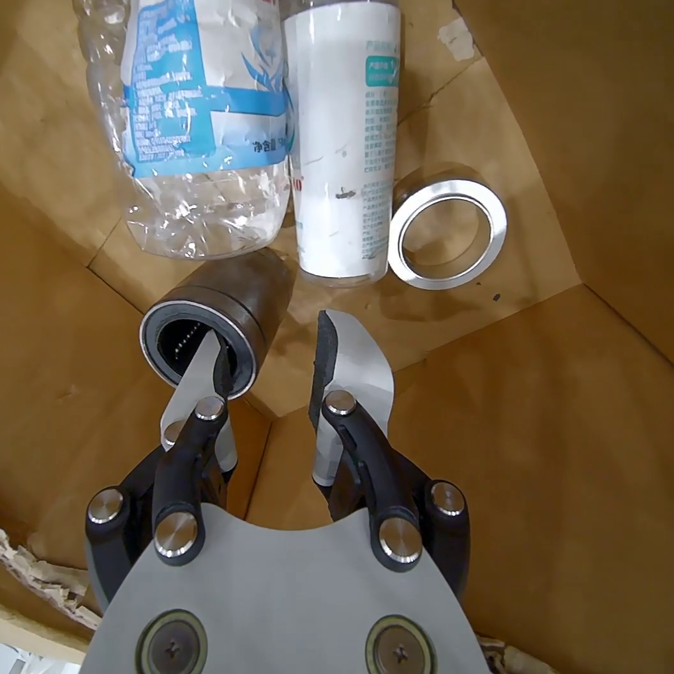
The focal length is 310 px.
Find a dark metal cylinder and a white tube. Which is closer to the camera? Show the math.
Dark metal cylinder: at (240, 295), depth ≈ 12.7 cm
White tube: at (344, 146), depth ≈ 9.9 cm
Compare the depths: 9.9 < 12.7
Closer to the camera: white tube
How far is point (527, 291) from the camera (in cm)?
15.5
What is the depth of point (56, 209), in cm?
17.4
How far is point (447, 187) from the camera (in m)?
0.122
